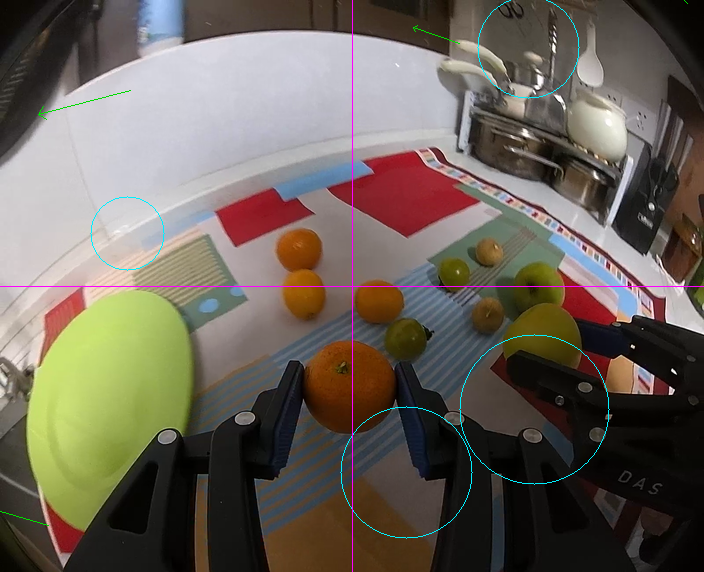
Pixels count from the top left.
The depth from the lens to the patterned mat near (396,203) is 33 centimeters.
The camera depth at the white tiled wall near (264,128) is 29 centimeters.
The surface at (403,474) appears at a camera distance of 12 centimeters.
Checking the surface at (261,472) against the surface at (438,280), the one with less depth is the surface at (261,472).
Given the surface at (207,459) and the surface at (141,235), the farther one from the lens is the surface at (141,235).
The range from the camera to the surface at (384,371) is 11 centimeters.
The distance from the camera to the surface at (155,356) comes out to 16 centimeters.
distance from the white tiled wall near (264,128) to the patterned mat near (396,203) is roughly 20 centimeters
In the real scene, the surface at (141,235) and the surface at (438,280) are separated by 34 centimeters, point to point.
